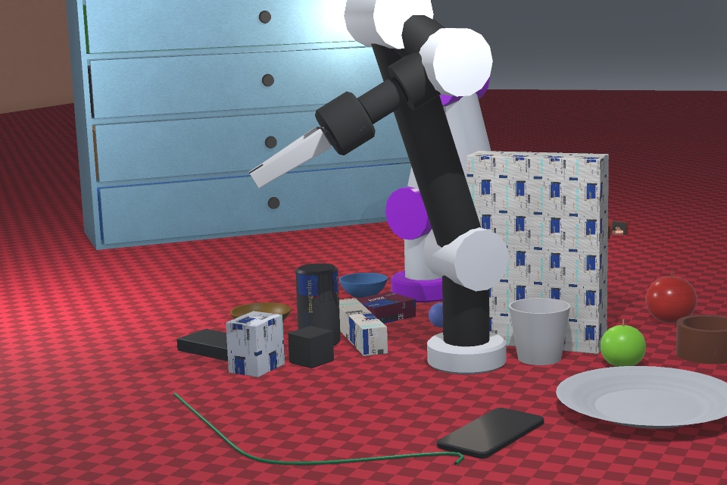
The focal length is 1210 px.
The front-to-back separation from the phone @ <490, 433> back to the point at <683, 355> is 1 ft.
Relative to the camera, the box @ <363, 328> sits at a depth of 6 ft.
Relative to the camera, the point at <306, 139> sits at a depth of 5 ft.
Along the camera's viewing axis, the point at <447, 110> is 7 ft out.
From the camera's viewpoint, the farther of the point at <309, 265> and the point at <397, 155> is the point at <397, 155>.
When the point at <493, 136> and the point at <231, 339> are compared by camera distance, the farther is the point at <493, 136>.
